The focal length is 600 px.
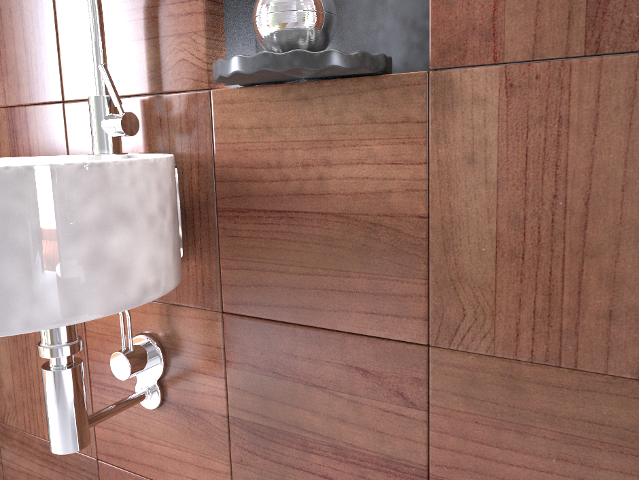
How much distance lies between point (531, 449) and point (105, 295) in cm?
50

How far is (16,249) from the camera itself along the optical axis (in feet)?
1.91

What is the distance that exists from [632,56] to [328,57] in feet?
0.96

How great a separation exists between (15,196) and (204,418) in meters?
0.49

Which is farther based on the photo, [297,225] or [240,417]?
[240,417]

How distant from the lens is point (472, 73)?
2.10ft

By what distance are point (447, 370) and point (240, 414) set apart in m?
0.34

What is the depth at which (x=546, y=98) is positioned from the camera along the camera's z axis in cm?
61

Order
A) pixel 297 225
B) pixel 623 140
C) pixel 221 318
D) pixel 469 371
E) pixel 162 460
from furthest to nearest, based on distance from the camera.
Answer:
pixel 162 460 → pixel 221 318 → pixel 297 225 → pixel 469 371 → pixel 623 140

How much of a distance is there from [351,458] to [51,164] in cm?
52

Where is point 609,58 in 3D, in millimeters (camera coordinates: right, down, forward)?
(275, -172, 574)

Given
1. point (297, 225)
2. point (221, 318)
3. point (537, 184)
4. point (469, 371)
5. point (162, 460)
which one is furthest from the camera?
point (162, 460)

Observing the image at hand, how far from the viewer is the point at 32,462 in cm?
121

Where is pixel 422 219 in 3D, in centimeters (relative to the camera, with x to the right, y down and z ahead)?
(12, -2, 70)

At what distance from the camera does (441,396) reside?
0.72 m

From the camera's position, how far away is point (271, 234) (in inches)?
31.9

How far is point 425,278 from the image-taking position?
2.32ft

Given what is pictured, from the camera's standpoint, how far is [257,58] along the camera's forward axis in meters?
0.65

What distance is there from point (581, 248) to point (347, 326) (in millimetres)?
298

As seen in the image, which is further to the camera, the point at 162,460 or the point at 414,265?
the point at 162,460

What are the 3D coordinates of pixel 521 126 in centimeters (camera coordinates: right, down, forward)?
(21, -12, 62)

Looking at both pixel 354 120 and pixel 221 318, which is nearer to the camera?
pixel 354 120

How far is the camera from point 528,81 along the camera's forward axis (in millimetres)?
614
